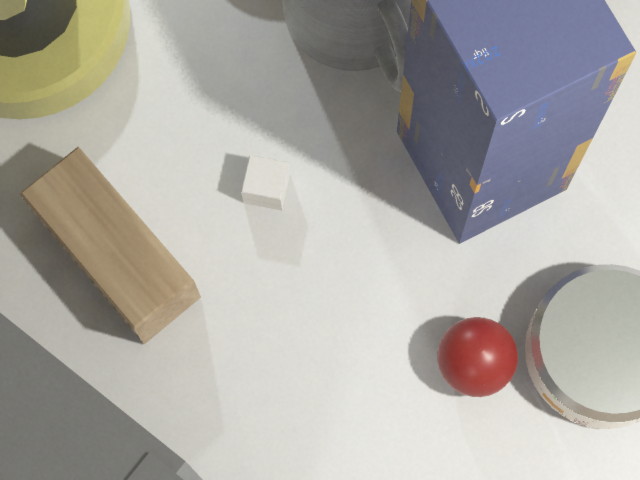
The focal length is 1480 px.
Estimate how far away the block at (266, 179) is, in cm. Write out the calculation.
Real size ≈ 2.7 cm
Endpoints: (261, 205), (270, 159)
Size in pixels = sqrt((270 - 261)^2 + (205 - 159)^2) = 47 px
Distance from the camera = focal length * real size / size in pixels = 1480 * 2.7 / 47 = 85.0 cm
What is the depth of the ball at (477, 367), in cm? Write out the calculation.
Real size ≈ 4.2 cm
Endpoints: (477, 317), (477, 396)
Size in pixels = 396 - 317 = 79 px
Distance from the camera = focal length * real size / size in pixels = 1480 * 4.2 / 79 = 78.7 cm
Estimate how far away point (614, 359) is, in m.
0.776
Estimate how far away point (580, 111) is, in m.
0.684
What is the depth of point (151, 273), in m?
0.783
